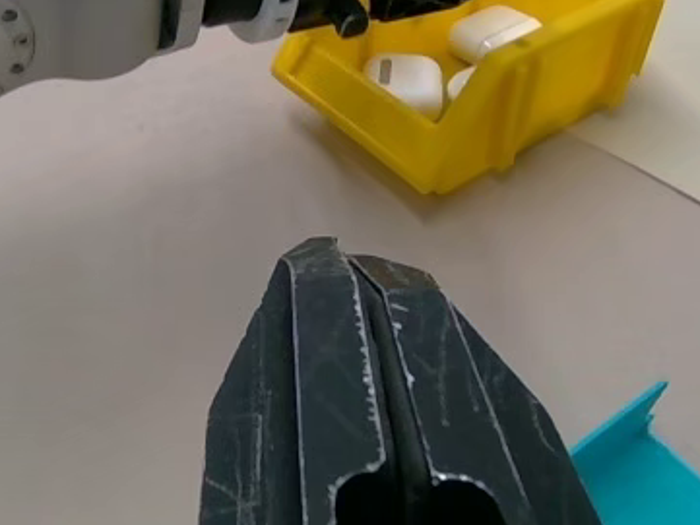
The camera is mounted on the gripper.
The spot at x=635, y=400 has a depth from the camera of 27 cm.
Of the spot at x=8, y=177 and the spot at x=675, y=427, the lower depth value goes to the spot at x=675, y=427.
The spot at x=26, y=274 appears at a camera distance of 33 cm.
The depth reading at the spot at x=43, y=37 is 25 cm.
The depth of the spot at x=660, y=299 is 33 cm.
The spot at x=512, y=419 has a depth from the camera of 7 cm.
